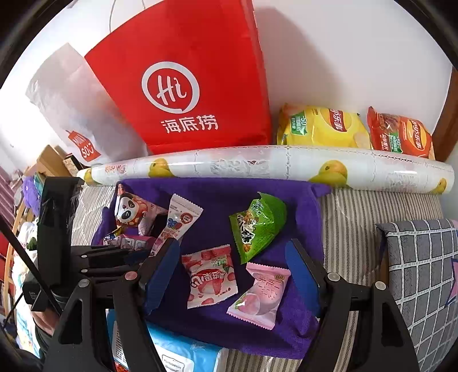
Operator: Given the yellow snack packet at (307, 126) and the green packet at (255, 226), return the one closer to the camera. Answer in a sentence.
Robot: Depth-wise, of the yellow snack packet at (307, 126) and the green packet at (255, 226), the nearer is the green packet.
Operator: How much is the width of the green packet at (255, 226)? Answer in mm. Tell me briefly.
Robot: The green packet at (255, 226) has a width of 46 millimeters.
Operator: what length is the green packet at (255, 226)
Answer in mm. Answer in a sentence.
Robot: Physically, the green packet at (255, 226) is about 75 millimeters in length.
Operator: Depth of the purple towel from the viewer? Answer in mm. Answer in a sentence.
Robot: The z-distance from the camera to the purple towel is 253 millimeters.
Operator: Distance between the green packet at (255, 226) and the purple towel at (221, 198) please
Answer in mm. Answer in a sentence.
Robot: As the crow flies, the green packet at (255, 226) to the purple towel at (221, 198) is 79 millimeters.
